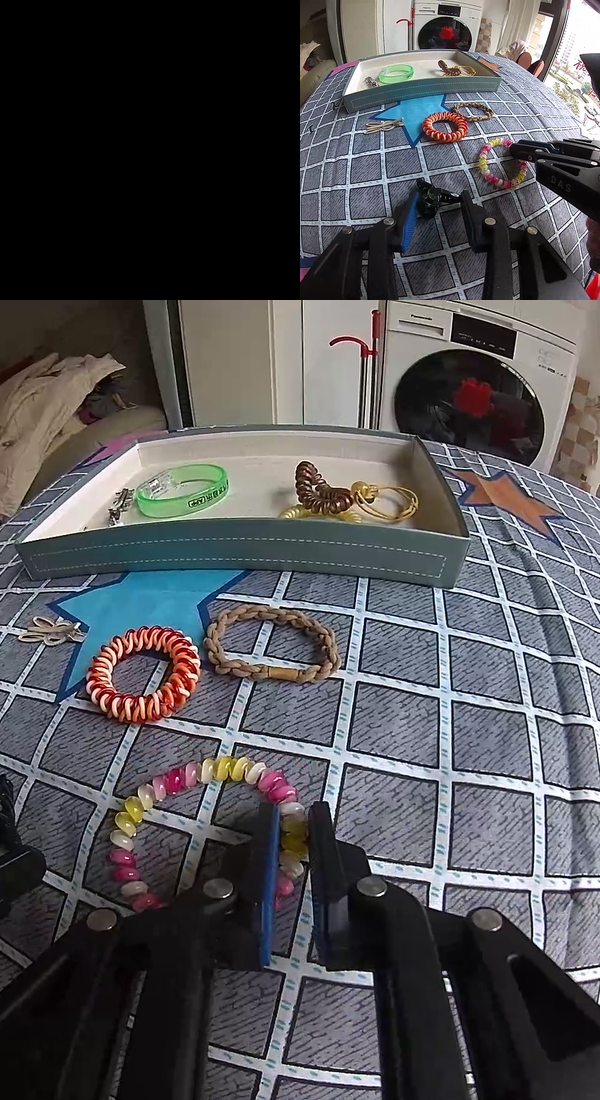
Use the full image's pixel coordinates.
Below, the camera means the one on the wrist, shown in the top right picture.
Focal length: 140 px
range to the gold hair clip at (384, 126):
0.173 m
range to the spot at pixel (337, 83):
0.255 m
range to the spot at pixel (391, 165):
0.141 m
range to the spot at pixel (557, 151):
0.128 m
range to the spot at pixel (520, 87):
0.330 m
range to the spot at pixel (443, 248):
0.101 m
